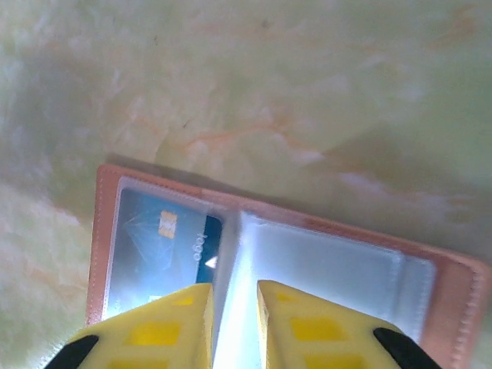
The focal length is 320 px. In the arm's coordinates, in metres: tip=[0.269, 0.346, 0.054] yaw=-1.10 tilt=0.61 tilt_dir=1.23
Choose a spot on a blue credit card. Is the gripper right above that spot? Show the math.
Blue credit card: at (165, 243)
Going straight down, the gripper lands at: (272, 264)
Error right in the picture ≈ -0.050 m
Error up in the picture ≈ 0.004 m
Picture right, in the arm's axes = (cos(yaw), sin(yaw)) = (cos(-1.10), sin(-1.10)) = (0.454, -0.891)
Picture up, in the arm's axes = (-sin(yaw), cos(yaw)) = (0.891, 0.454)
Move = error right × picture right + error up × picture up = -0.050 × (0.454, -0.891) + 0.004 × (0.891, 0.454) = (-0.019, 0.046) m
New position = tip + move = (0.269, 0.346) + (-0.019, 0.046) = (0.250, 0.392) m
Length of the move = √((-0.019)² + 0.046²) = 0.050 m
Lined up (within 0.02 m)? 0.050 ≥ 0.02, so no
